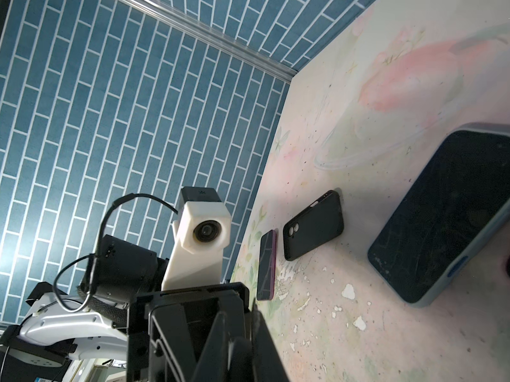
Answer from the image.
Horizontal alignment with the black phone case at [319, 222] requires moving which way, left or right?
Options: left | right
right
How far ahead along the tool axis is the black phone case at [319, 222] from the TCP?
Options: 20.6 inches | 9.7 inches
9.7 inches
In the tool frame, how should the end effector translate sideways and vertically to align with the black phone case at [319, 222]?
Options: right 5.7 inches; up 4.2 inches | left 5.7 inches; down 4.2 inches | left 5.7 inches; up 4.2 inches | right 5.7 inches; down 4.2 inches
right 5.7 inches; down 4.2 inches
